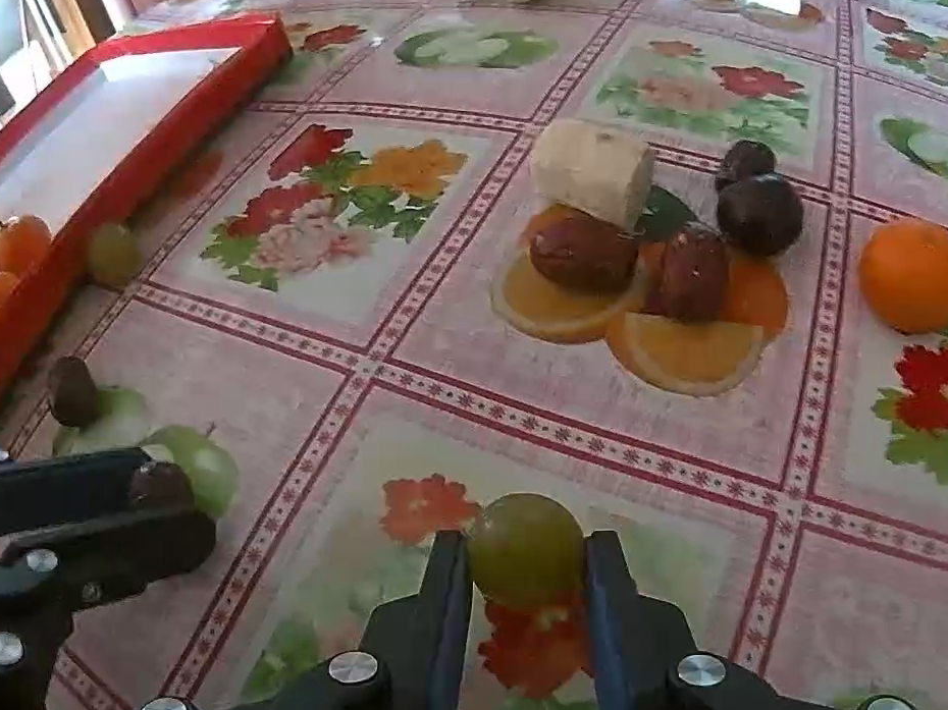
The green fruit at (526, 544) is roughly 2.1 centimetres across.
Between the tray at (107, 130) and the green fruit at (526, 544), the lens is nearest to the green fruit.
